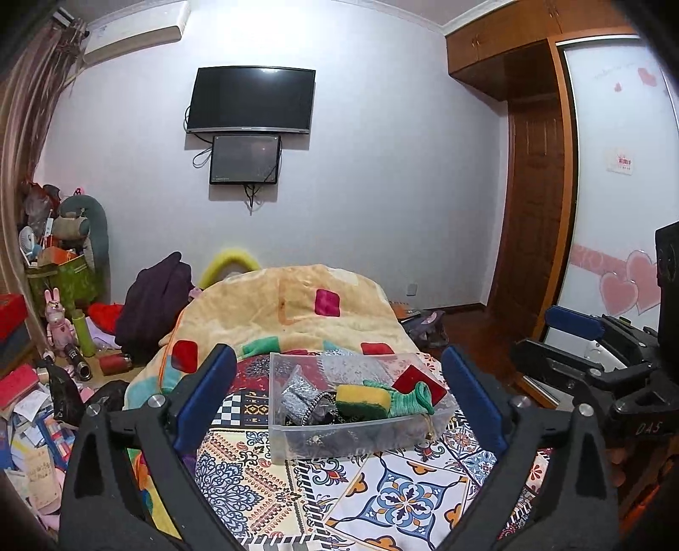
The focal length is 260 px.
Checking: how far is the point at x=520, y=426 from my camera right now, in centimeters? Approx. 5.3 cm
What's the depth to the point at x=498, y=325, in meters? Approx. 1.951 m
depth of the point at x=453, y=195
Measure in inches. Approx. 71.0 in
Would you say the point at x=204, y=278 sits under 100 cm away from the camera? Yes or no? No
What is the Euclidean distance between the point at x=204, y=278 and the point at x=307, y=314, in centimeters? Approx. 99.7 cm
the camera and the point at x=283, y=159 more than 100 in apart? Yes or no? No
